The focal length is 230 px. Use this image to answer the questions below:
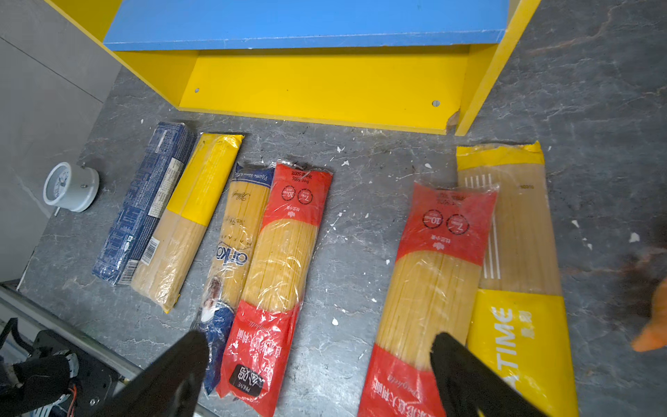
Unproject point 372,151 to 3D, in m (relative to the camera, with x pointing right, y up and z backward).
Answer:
(0.077, 0.077, -0.337)

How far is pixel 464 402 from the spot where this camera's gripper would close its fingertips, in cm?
5.4

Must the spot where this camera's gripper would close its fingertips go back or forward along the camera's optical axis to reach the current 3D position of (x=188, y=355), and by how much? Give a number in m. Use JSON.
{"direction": "back", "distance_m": 0.017}

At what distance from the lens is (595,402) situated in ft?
0.713

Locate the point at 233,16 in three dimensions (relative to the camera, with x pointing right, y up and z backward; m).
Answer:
(-0.098, 0.207, -0.269)

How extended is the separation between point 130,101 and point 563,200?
30.46 inches

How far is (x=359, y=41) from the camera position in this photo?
8.66 inches

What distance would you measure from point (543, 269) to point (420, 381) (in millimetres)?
158

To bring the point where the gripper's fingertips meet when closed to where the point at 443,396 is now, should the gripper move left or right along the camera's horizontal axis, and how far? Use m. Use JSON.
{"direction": "right", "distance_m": 0.048}

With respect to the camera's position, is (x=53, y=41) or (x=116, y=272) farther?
(x=53, y=41)

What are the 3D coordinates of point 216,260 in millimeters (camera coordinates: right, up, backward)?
(-141, -68, -325)

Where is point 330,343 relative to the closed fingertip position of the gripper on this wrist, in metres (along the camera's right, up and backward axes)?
(0.016, -0.107, -0.196)

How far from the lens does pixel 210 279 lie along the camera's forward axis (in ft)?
1.051

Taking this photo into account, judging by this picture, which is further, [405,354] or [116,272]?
[116,272]

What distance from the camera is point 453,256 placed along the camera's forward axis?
0.243m

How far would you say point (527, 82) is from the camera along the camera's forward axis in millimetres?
303

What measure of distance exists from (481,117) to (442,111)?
5.1 centimetres

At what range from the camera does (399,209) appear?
12.09 inches

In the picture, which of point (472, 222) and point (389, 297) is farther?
point (389, 297)

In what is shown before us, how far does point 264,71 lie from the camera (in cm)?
41.5

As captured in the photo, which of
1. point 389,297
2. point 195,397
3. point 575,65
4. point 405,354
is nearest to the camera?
point 195,397

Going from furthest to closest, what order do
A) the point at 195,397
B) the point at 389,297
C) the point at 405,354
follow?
the point at 389,297 > the point at 405,354 > the point at 195,397

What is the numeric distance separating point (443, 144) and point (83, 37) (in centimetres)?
82.8

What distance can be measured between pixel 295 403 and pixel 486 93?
1.277 feet

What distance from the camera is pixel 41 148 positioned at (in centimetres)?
52.8

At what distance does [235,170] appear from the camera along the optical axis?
359 millimetres

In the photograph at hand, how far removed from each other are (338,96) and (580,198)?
31.9cm
